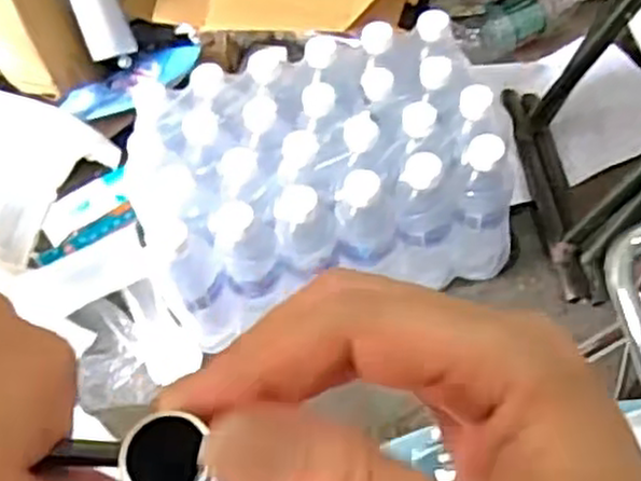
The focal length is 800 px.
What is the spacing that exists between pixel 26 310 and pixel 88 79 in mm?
400

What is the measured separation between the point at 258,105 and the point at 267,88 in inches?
1.14

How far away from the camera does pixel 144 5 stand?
1.076 m

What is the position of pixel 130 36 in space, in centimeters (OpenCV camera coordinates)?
(-24.8, -26.8, 106.6)

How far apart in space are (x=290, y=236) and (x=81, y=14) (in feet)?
1.529

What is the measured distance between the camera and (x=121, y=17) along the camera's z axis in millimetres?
1054

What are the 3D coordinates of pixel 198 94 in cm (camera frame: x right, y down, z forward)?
(-12.8, -15.3, 84.9)

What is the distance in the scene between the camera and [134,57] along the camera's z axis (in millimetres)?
1102

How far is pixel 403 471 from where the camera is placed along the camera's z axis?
0.162 metres

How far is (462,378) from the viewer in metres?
0.180

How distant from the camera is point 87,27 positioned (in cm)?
103.8

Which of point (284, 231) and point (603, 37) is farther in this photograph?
point (603, 37)

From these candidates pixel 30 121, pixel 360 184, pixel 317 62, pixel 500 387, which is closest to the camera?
pixel 500 387

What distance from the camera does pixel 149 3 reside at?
3.528ft

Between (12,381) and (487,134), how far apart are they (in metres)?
0.604

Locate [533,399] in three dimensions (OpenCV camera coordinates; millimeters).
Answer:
(47, 35, 175)

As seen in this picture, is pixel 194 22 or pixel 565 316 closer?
pixel 565 316

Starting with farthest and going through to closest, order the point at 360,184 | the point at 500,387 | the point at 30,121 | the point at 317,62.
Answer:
the point at 30,121
the point at 317,62
the point at 360,184
the point at 500,387

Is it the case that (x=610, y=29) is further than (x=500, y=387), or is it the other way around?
(x=610, y=29)

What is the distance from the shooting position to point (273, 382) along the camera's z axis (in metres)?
0.185

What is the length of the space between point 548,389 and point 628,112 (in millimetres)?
934

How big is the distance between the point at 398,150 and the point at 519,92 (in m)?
0.361

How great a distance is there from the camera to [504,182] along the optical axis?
2.590ft
